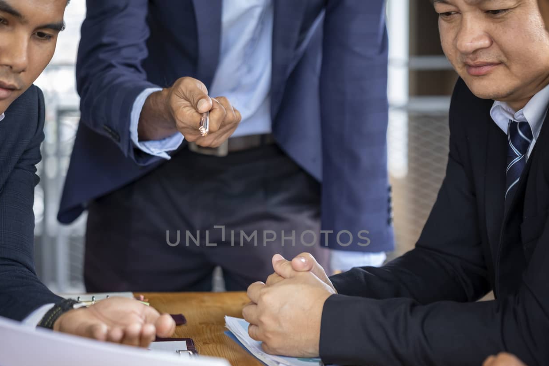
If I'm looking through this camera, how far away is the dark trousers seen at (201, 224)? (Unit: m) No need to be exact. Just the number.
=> 2.21
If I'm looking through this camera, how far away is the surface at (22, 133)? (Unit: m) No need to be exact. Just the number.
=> 1.83
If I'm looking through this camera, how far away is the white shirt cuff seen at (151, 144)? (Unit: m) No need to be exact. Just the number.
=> 2.07
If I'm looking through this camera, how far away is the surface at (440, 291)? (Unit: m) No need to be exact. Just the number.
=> 1.81
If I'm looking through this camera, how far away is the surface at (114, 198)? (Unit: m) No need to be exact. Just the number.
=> 2.24
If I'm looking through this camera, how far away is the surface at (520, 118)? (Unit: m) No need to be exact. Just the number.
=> 1.69
